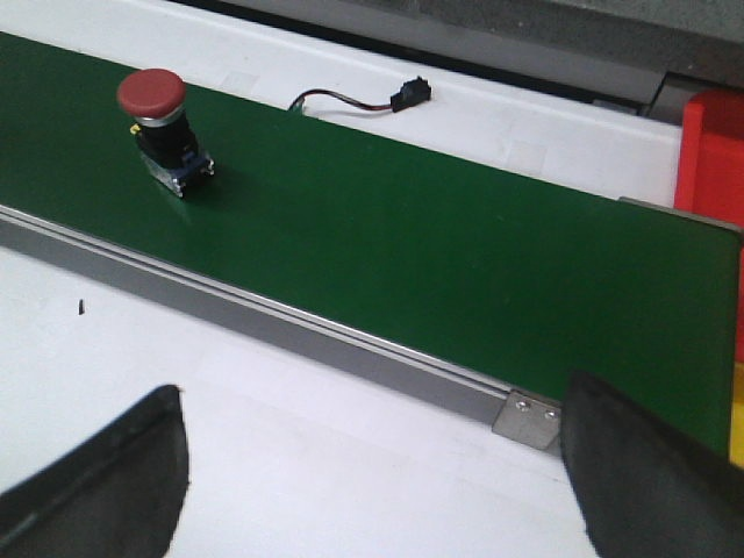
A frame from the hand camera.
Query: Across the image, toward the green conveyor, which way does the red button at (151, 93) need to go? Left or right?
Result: Right
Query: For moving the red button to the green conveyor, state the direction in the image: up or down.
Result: Down
